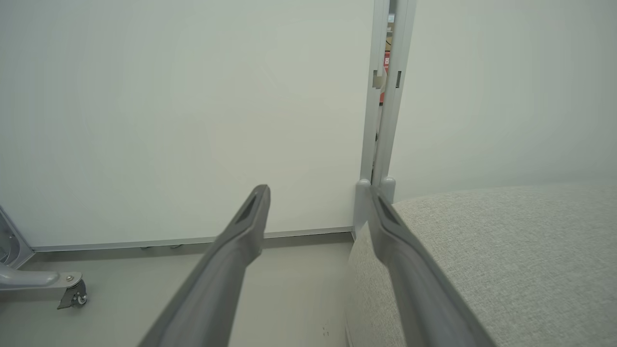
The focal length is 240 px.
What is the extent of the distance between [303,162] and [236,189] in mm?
186

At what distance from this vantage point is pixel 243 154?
0.57 m

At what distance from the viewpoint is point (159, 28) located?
441mm

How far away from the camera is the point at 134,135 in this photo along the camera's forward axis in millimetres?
525

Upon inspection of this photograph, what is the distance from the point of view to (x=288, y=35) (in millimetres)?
471

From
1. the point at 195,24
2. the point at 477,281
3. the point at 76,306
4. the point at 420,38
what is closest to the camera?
the point at 477,281

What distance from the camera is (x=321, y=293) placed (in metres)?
0.59

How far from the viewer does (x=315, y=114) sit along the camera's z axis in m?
0.55

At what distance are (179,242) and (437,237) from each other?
660 millimetres

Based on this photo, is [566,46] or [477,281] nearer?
[477,281]

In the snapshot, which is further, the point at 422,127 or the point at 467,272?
the point at 422,127

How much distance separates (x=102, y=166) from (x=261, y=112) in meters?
0.40

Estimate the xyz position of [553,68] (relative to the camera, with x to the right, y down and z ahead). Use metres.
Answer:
(0.596, -0.254, 0.543)

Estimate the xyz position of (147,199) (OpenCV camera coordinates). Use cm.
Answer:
(-41.0, 7.0, 60.0)

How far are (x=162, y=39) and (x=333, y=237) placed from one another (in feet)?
2.19

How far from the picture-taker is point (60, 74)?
0.45 m

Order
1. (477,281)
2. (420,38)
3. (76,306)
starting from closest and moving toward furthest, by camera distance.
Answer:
1. (477,281)
2. (420,38)
3. (76,306)

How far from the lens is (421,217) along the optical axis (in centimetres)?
31.8

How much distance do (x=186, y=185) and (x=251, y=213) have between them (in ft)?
1.88

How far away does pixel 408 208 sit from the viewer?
1.135 ft

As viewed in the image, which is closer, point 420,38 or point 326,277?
point 420,38

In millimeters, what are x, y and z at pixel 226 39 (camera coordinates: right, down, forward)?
(-160, -263, 462)

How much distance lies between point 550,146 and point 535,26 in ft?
1.11
